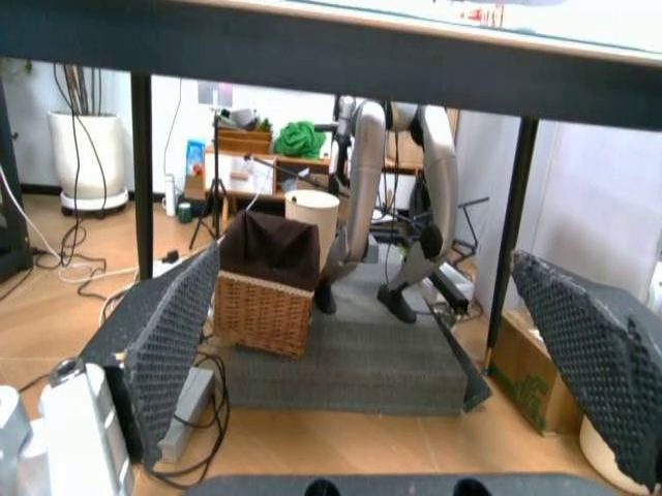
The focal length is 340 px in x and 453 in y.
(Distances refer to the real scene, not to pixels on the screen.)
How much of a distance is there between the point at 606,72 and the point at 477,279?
64.95 inches

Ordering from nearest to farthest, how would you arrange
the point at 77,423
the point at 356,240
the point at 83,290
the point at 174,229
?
the point at 77,423 < the point at 356,240 < the point at 83,290 < the point at 174,229

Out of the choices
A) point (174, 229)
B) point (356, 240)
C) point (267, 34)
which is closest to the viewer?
point (267, 34)

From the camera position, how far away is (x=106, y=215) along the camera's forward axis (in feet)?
7.498

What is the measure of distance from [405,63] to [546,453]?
113.7cm

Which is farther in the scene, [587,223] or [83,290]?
[83,290]

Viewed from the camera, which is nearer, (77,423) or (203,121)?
(77,423)

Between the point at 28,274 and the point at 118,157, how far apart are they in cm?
88.0

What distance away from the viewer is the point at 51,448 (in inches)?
2.38

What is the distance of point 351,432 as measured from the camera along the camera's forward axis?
1022 mm

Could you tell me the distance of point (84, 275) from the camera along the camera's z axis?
5.284 ft

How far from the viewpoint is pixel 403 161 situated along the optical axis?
2.425m

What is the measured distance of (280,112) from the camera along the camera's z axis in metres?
2.566

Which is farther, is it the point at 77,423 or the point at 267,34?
the point at 267,34

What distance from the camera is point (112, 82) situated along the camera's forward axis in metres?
2.387

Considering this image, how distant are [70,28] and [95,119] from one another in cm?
230.2

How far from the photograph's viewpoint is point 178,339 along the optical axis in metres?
0.094

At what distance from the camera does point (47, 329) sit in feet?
4.152

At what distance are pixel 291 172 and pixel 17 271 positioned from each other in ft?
4.960

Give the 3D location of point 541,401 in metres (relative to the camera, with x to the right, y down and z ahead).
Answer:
(0.681, 0.370, 1.065)

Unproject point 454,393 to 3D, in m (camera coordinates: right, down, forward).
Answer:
(0.411, 0.356, 1.091)

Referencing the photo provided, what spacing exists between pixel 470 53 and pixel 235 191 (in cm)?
222.6

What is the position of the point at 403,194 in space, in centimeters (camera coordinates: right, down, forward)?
(59.5, -31.7, 266.1)
